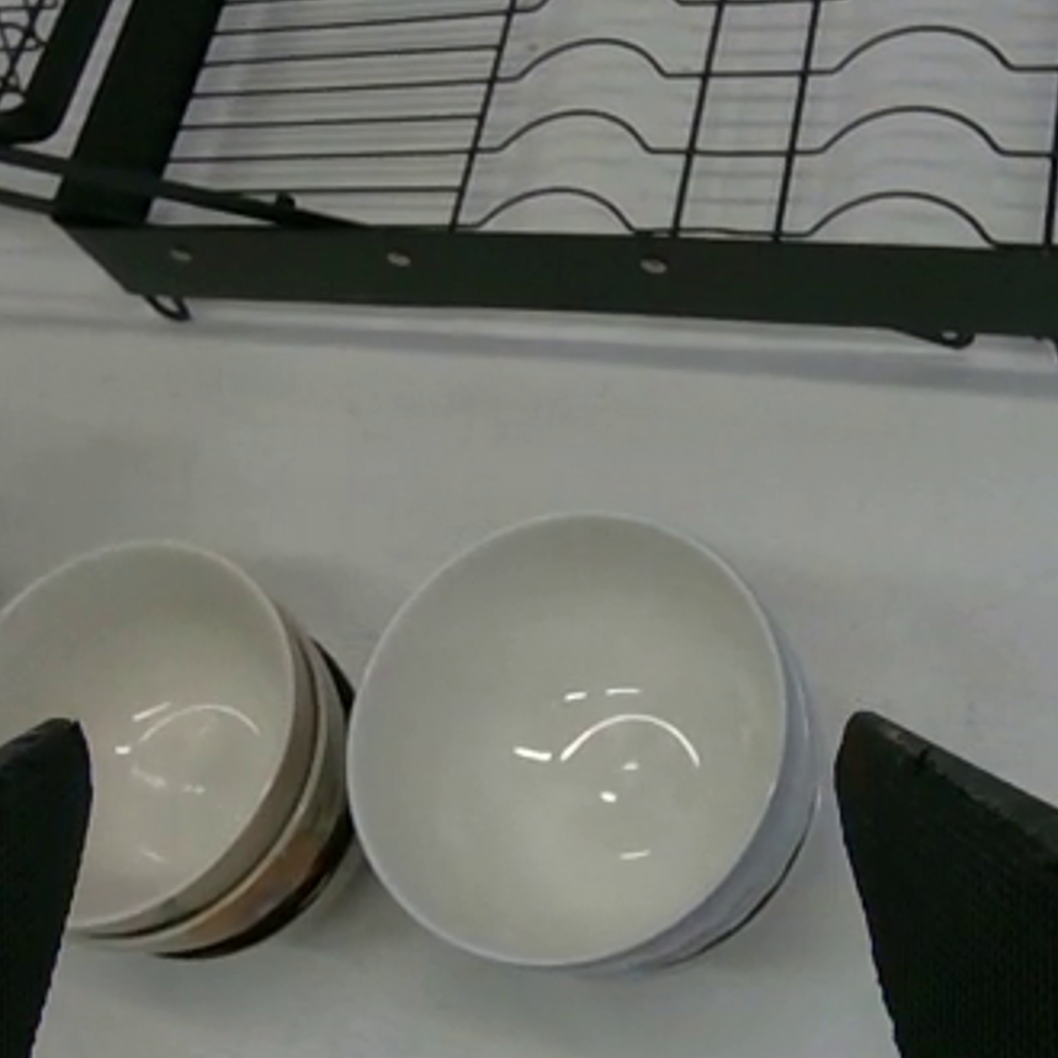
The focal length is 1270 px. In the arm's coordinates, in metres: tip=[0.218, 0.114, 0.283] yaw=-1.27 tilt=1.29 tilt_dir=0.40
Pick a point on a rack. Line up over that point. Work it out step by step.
Rack: at (745, 52)
Going straight down, the gripper lands at: (698, 905)
Error right in the picture ≈ 0.026 m
Error up in the picture ≈ 0.338 m
Picture right, in the arm's axes = (cos(yaw), sin(yaw)) = (cos(-1.27), sin(-1.27)) = (0.296, -0.955)
Picture up, in the arm's axes = (-sin(yaw), cos(yaw)) = (0.955, 0.296)
Move = error right × picture right + error up × picture up = 0.026 × (0.296, -0.955) + 0.338 × (0.955, 0.296) = (0.330, 0.075) m
New position = tip + move = (0.218, 0.114) + (0.330, 0.075) = (0.548, 0.189) m
Distance to move = √(0.330² + 0.075²) = 0.338 m
Lined up before moving (within 0.02 m)? 0.338 ≥ 0.02, so no
